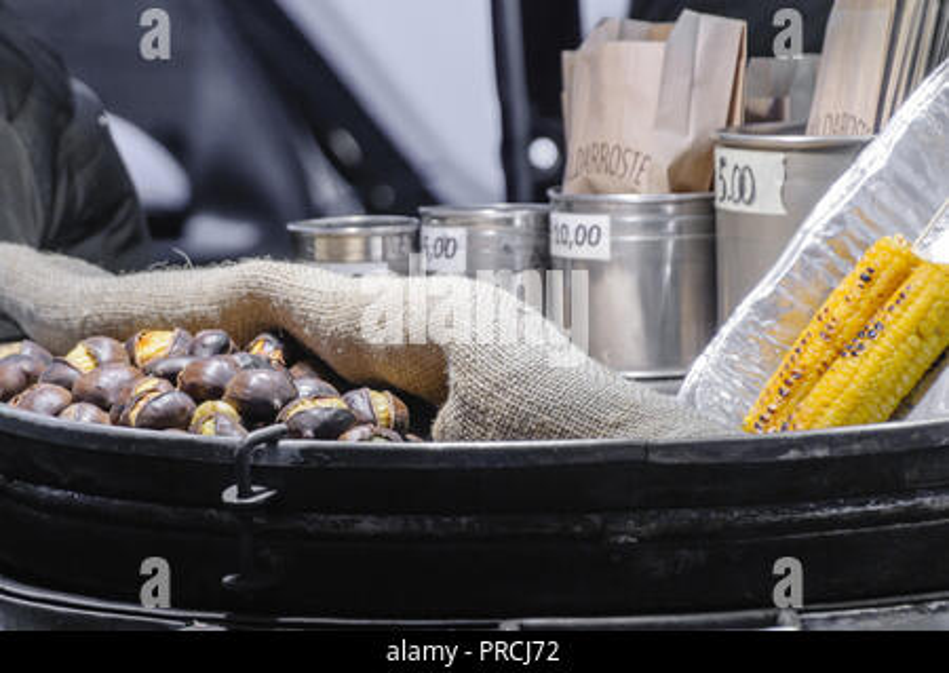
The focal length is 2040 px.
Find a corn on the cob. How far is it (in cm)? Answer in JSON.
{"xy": [831, 332], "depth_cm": 128.8}
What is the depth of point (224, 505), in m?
1.072
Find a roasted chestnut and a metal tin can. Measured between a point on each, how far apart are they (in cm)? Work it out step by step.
Roasted chestnut: at (317, 418), depth ≈ 117.2 cm
Metal tin can: at (768, 197), depth ≈ 145.0 cm
Offset in the image plane ≈ 33.3 cm
Depth offset = 145.0 - 117.2 = 27.8 cm
Straight-line distance = √(offset in the image plane² + depth offset²) = √(33.3² + 27.8²) = 43.4 cm
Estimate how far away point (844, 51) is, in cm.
150.1
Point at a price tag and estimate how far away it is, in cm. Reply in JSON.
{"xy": [749, 182], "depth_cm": 145.2}
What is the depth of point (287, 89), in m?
1.842
